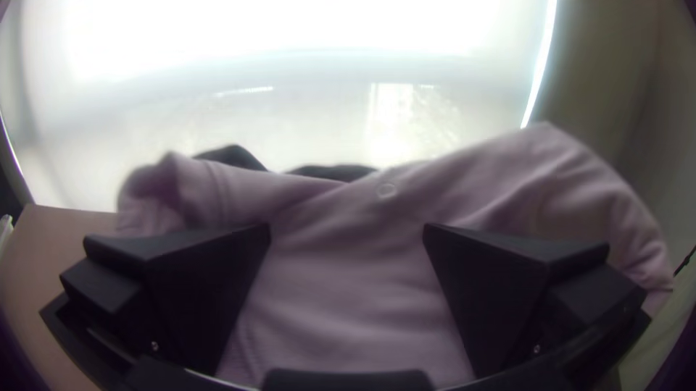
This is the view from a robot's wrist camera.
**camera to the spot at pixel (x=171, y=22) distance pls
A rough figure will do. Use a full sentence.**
The depth of the spot at pixel (x=171, y=22) is 28 cm.

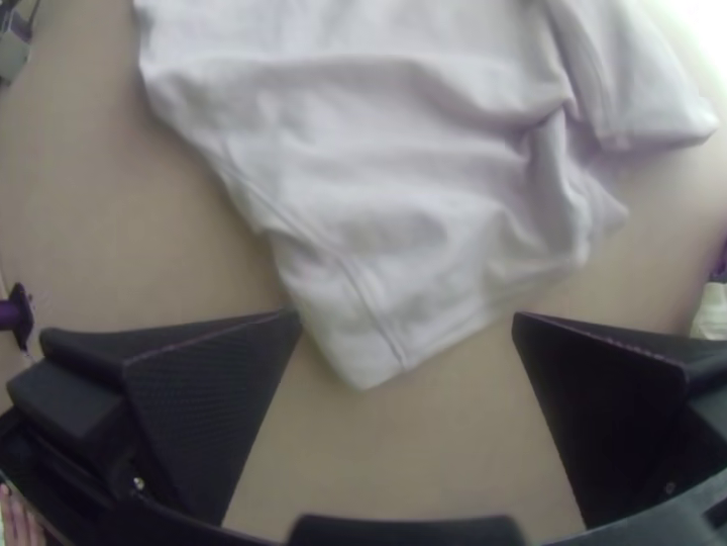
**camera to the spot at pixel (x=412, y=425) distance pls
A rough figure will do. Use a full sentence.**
The depth of the spot at pixel (x=412, y=425) is 19 cm.

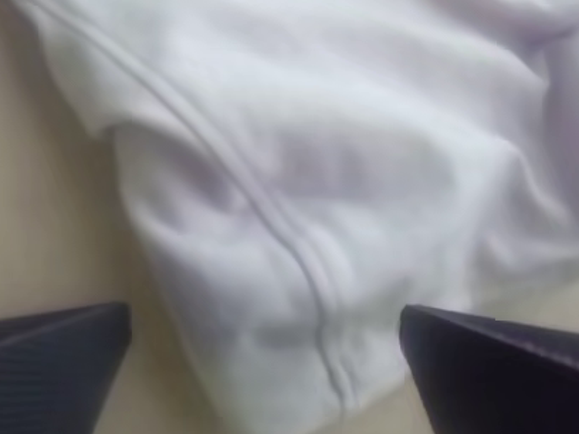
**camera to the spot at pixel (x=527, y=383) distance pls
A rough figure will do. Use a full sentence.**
The depth of the spot at pixel (x=527, y=383) is 7 cm.

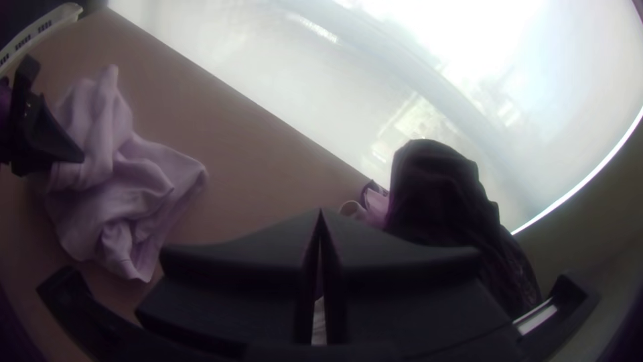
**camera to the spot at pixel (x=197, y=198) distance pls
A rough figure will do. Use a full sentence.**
The depth of the spot at pixel (x=197, y=198) is 26 cm.

